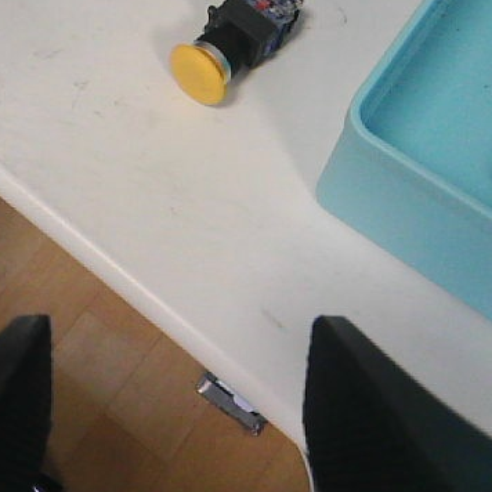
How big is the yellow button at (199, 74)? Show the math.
True size ≈ 3.7 cm
Edge pixels: (174, 49), (222, 97)
Size in pixels = √((222 - 174)² + (97 - 49)²) = 68 px
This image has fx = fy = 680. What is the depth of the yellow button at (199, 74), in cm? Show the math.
Distance = focal length × true size / size in pixels = 680 × 3.7 / 68 = 37.0 cm
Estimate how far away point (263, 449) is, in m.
1.214
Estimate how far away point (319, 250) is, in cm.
37.0
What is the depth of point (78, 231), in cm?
36.7
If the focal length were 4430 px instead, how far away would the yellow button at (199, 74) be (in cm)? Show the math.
Distance = focal length × true size / size in pixels = 4430 × 3.7 / 68 = 241.0 cm
